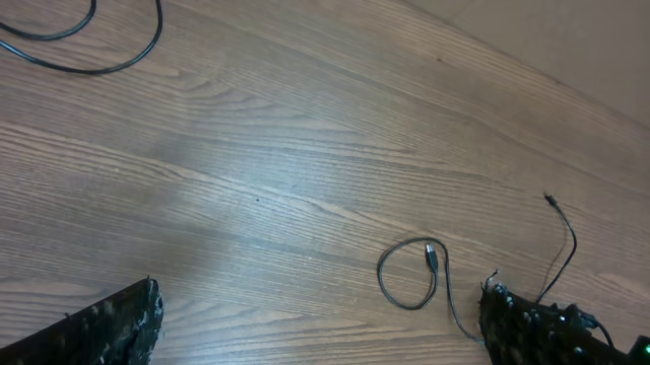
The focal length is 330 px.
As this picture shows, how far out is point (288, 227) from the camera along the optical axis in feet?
1.535

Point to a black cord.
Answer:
(99, 72)

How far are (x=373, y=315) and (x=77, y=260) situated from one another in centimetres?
39.8

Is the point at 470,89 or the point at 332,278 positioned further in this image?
the point at 470,89

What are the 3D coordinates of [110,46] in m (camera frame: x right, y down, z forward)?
(-0.267, -0.170, 0.404)

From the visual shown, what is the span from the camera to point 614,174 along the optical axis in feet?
2.458

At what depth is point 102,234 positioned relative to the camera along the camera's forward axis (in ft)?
1.270

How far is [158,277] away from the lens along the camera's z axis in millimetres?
405

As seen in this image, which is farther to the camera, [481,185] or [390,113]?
[481,185]

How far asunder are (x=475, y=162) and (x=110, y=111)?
1.890 ft

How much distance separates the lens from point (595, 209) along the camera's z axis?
715 millimetres

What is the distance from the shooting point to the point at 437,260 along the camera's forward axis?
0.555 meters

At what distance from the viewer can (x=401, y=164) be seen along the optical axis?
544mm

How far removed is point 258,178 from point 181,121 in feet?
0.408

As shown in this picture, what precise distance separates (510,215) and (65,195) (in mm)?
698

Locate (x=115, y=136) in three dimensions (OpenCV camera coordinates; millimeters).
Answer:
(-257, -57, 399)

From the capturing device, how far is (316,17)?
1.663 ft
